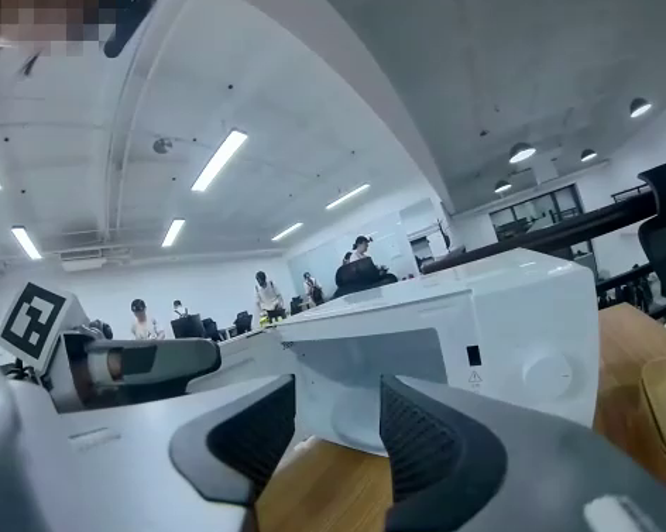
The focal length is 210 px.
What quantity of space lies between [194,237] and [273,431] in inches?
236.04

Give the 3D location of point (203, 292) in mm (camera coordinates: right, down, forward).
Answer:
(-3341, 680, 5014)

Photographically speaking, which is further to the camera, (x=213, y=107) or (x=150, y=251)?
(x=150, y=251)

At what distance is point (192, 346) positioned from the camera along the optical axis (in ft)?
0.49

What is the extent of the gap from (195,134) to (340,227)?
3.86 meters

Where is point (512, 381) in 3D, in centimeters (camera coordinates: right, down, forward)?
(14.5, 9.3, 12.7)

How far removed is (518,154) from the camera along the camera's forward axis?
2.84m

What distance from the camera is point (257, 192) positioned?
411.9cm

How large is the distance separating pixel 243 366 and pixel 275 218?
5358mm

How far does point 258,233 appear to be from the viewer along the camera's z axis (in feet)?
19.06

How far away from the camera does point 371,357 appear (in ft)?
1.77

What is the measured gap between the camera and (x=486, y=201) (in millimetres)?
4810

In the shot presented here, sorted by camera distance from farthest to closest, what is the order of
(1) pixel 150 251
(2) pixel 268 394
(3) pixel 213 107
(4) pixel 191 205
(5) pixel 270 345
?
1. (1) pixel 150 251
2. (4) pixel 191 205
3. (3) pixel 213 107
4. (5) pixel 270 345
5. (2) pixel 268 394

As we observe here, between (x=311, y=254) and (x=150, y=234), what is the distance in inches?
156.26

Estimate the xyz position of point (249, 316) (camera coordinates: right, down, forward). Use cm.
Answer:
(-215.1, 129.2, 516.4)

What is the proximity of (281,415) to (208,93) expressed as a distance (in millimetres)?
3138

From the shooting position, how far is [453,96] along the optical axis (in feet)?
7.15

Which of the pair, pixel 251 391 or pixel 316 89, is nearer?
pixel 251 391

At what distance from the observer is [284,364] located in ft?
1.20

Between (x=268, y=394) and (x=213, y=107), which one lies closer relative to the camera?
(x=268, y=394)

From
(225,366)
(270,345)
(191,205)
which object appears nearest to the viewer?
(225,366)

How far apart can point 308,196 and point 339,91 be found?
8.600 feet

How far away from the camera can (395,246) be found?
4.90m
